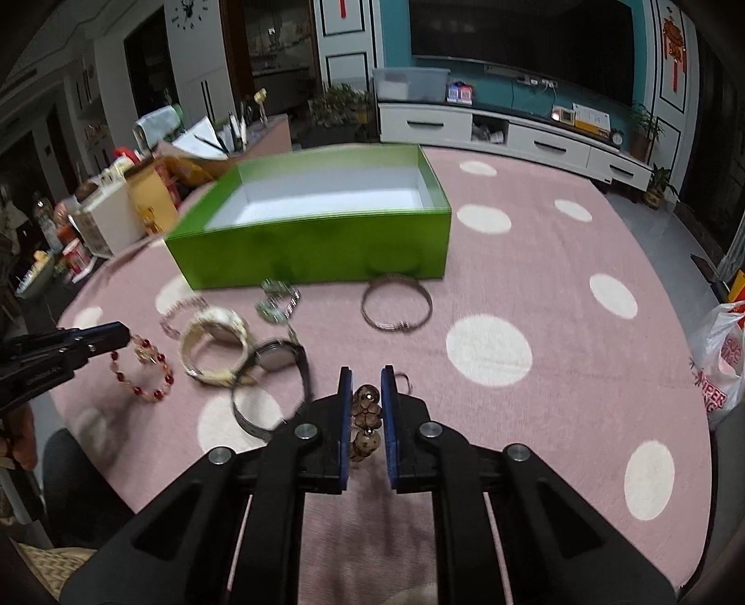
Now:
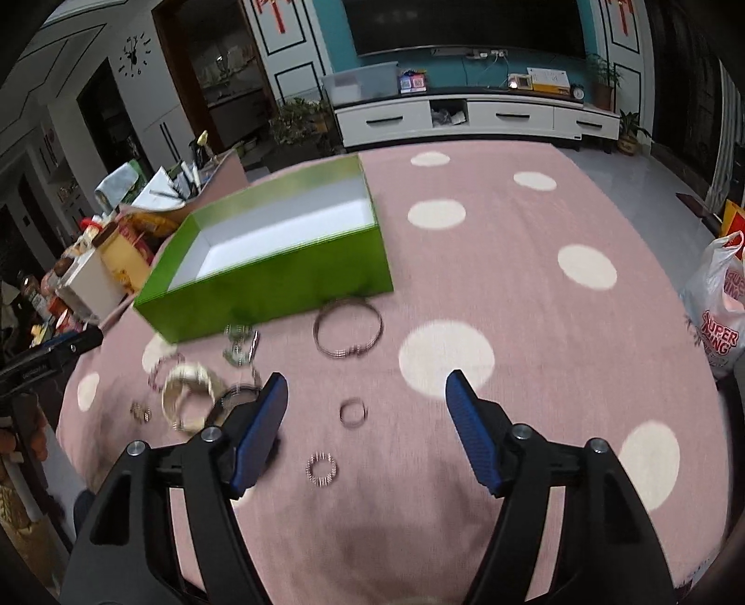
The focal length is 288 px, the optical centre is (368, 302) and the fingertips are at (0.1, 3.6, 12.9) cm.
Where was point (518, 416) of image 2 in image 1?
[550, 412]
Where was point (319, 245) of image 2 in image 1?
[381, 217]
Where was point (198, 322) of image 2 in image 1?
[231, 271]
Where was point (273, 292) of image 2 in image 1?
[320, 256]
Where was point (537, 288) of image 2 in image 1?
[570, 304]
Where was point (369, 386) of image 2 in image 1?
[415, 362]
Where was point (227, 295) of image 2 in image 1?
[268, 249]
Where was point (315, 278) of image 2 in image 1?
[367, 251]
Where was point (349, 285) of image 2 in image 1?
[400, 264]
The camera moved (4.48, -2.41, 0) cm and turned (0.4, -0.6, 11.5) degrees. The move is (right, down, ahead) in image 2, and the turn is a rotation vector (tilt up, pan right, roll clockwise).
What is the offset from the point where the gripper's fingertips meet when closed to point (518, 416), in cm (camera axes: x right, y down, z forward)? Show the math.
Match in image 1: (550, 412)
Lens distortion: too large to triangulate
Estimated depth ≈ 16.3 cm
Right of the camera ≈ 10.1 cm
Down from the camera ≈ 7.7 cm
From the fingertips = (right, down, depth) - fingertips = (10.1, 7.7, 16.3) - (0.1, 3.6, 12.9) = (10.0, 4.1, 3.4) cm
Is that point where the fingertips would close? no
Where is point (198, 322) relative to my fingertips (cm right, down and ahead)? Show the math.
Match in image 1: (231, 271)
Lens distortion: too large to triangulate
Estimated depth ≈ 26.0 cm
Right of the camera ≈ -17.6 cm
Down from the camera ≈ 2.1 cm
From the fingertips = (right, down, depth) - fingertips = (-17.6, 2.1, 26.0) - (0.1, 3.6, 12.9) = (-17.7, -1.5, 13.1) cm
Is that point where the fingertips would close? no
